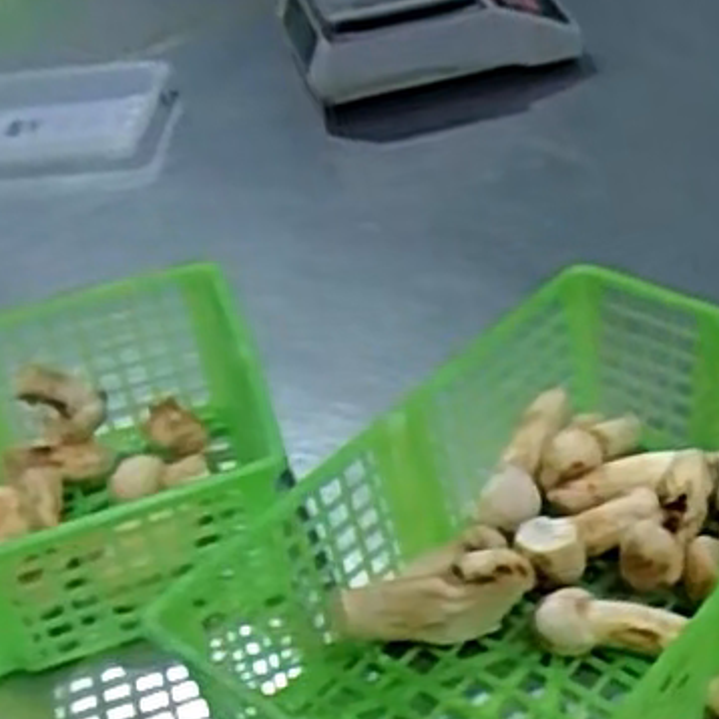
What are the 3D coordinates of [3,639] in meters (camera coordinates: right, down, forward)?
(-0.176, 0.141, 0.677)

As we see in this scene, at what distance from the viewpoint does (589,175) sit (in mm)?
1016

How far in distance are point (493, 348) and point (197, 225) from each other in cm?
36.6

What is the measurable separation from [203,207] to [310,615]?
0.476 m

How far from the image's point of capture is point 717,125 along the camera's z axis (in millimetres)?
1117

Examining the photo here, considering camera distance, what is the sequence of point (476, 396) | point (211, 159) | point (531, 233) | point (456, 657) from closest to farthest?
point (456, 657) → point (476, 396) → point (531, 233) → point (211, 159)

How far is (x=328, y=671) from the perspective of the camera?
65.8 cm

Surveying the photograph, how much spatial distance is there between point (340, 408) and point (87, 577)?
23.4cm

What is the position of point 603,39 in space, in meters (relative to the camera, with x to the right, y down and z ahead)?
(0.219, -0.286, 1.167)

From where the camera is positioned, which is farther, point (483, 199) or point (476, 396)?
point (483, 199)

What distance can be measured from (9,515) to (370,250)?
353 millimetres

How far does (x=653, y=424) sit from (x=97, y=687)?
1.115 ft

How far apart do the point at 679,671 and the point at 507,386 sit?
0.243 meters

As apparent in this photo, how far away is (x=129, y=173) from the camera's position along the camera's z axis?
111.3 centimetres

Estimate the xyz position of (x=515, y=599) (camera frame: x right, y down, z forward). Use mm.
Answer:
(79, 122, 654)

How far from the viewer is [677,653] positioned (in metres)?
0.539

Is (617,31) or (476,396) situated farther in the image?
(617,31)

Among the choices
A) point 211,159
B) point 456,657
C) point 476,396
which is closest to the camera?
point 456,657

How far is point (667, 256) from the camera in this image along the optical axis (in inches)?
39.01

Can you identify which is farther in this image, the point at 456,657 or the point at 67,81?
the point at 67,81

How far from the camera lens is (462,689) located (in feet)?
2.102

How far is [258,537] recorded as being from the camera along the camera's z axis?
63.1cm

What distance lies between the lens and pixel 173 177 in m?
1.102
